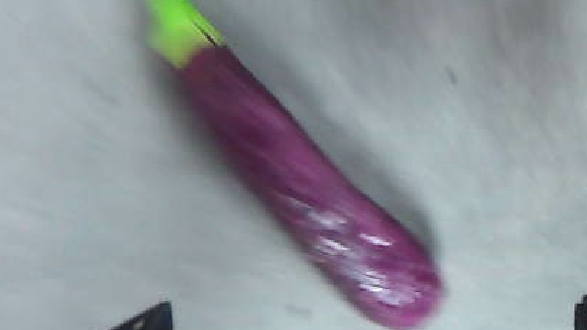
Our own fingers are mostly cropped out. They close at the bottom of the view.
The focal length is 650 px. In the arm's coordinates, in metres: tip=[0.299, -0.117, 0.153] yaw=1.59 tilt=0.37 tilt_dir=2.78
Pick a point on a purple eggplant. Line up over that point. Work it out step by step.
Purple eggplant: at (367, 252)
Going straight down, the gripper lands at: (333, 255)
Error right in the picture: about 0.013 m
Error up in the picture: about 0.001 m
Picture right, in the arm's axes = (cos(yaw), sin(yaw)) = (cos(1.59), sin(1.59)) = (-0.019, 1.000)
Picture up, in the arm's axes = (-sin(yaw), cos(yaw)) = (-1.000, -0.019)
Move = error right * picture right + error up * picture up = 0.013 * (-0.019, 1.000) + 0.001 * (-1.000, -0.019) = (-0.001, 0.013) m
Target = tip + move = (0.299, -0.117) + (-0.001, 0.013) = (0.298, -0.104) m
Distance to move = sqrt((-0.001)^2 + 0.013^2) = 0.013 m
Already lined up (within 0.02 m)? 0.013 < 0.02, so yes
